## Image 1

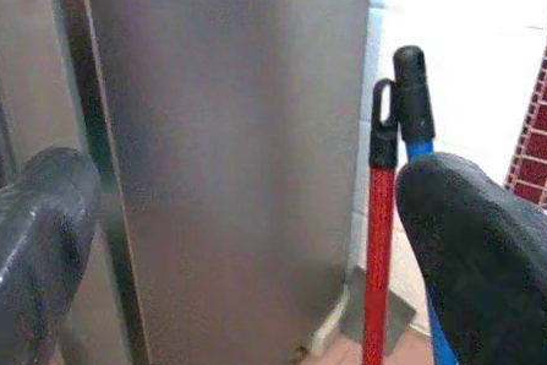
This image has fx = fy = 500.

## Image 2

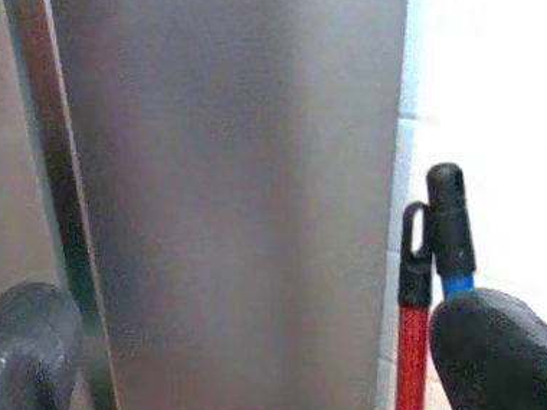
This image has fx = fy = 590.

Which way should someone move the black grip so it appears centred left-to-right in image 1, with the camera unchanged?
left

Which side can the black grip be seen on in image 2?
right

